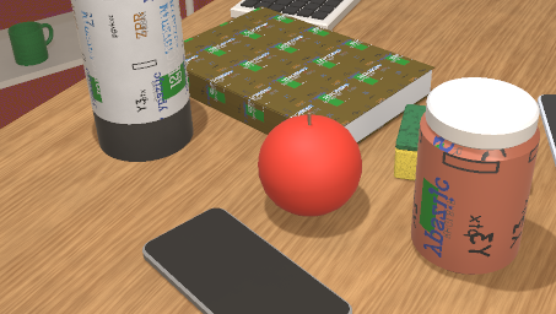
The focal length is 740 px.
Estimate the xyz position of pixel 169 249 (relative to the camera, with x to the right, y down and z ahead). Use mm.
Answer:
(-80, 69, 552)

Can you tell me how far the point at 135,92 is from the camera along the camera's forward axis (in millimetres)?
622

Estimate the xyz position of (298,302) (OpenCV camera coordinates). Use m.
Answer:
(0.014, 0.098, 0.503)

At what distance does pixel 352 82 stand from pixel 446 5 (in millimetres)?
288

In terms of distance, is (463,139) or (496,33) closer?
(463,139)

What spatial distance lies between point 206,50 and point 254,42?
5.3 centimetres

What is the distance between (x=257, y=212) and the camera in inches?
23.50

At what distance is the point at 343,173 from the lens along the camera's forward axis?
1.804ft

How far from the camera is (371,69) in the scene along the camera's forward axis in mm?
728

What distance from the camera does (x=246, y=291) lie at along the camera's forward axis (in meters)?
0.514

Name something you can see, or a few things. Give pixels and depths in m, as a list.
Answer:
- jar [474,174]: 0.475 m
- book [300,74]: 0.724 m

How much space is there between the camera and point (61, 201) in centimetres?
61.8

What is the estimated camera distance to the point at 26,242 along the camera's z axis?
577 millimetres

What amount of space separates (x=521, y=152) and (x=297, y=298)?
0.177m

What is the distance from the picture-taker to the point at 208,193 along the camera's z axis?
62.1 cm

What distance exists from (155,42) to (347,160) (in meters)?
0.188
